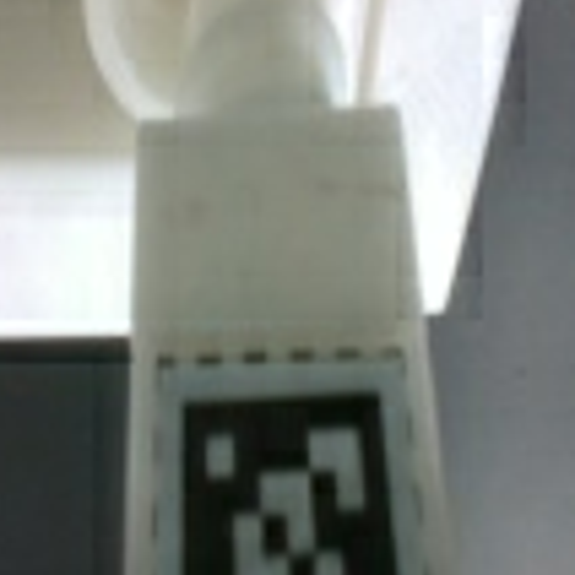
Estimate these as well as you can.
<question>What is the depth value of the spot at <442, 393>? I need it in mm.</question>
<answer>Maybe 233 mm.</answer>
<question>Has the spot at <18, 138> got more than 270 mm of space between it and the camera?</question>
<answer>no</answer>
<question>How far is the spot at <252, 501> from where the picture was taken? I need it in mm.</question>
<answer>The camera is 78 mm from the spot at <252, 501>.</answer>
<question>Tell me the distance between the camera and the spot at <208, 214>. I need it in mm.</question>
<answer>Maybe 87 mm.</answer>
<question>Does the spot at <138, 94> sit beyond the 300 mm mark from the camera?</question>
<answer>no</answer>
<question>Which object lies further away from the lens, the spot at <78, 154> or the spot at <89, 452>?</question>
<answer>I'd go with the spot at <89, 452>.</answer>
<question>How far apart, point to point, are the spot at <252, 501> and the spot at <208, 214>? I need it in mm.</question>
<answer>18 mm or so.</answer>
